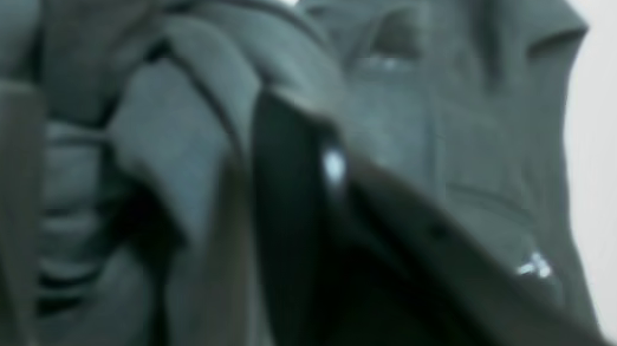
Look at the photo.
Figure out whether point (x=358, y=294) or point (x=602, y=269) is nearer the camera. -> Point (x=358, y=294).
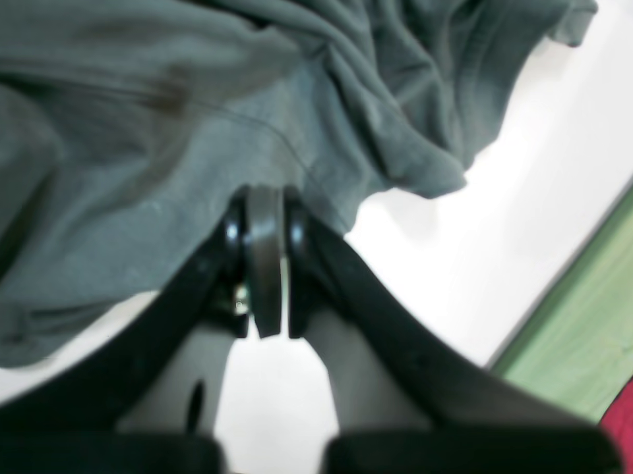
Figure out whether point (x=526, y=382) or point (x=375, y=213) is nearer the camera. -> Point (x=375, y=213).
